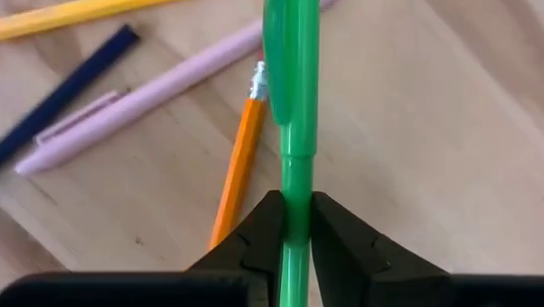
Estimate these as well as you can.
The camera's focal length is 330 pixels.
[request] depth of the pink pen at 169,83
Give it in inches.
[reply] 5.2 in
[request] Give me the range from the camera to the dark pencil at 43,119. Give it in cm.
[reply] 13.3 cm
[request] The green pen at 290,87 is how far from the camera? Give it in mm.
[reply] 91 mm
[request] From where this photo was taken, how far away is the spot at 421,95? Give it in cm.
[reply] 13.6 cm
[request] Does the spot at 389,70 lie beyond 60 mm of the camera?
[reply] yes
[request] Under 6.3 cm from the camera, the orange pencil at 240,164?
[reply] no
